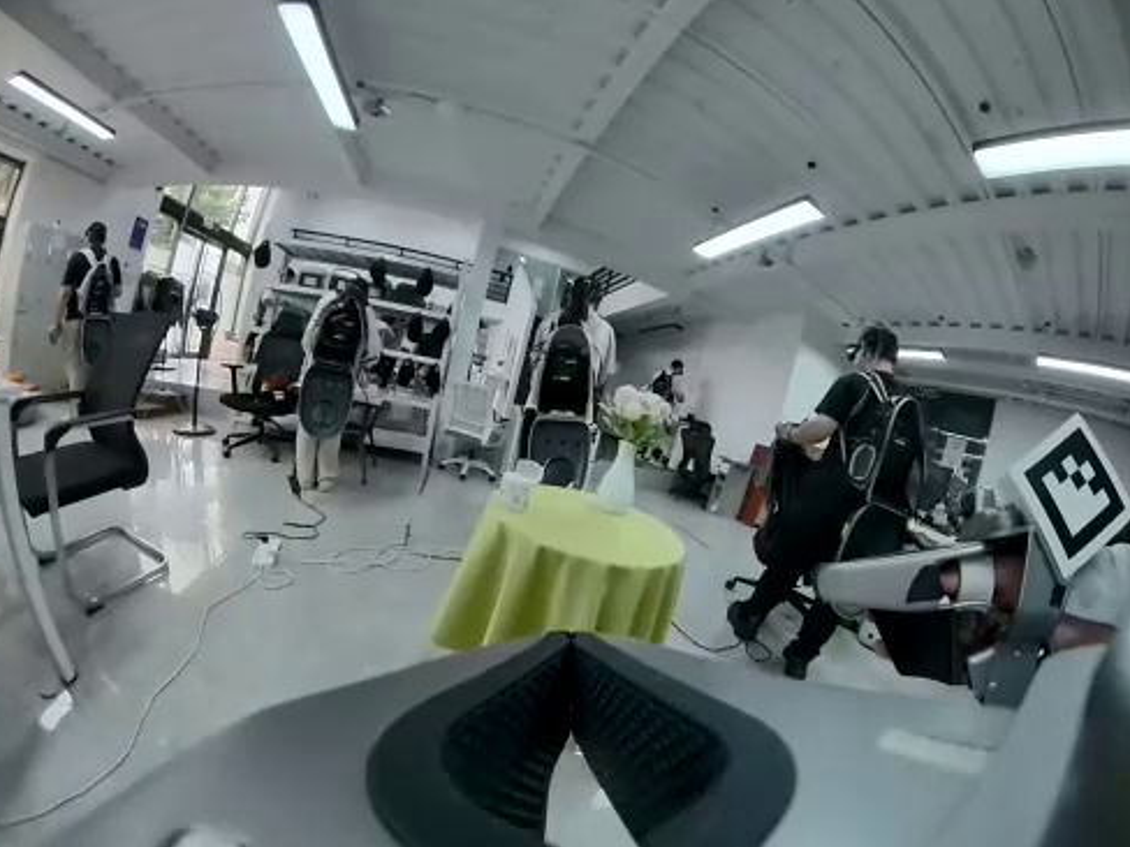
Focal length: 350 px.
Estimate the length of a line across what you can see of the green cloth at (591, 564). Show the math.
Actual span ≈ 49.0 cm
Opposite edges: (459, 569), (681, 561)
Apparent span = √((681 - 459)² + (569 - 561)²) = 222 px
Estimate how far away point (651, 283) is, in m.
3.89
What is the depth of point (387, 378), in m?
2.91
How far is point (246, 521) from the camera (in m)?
1.42
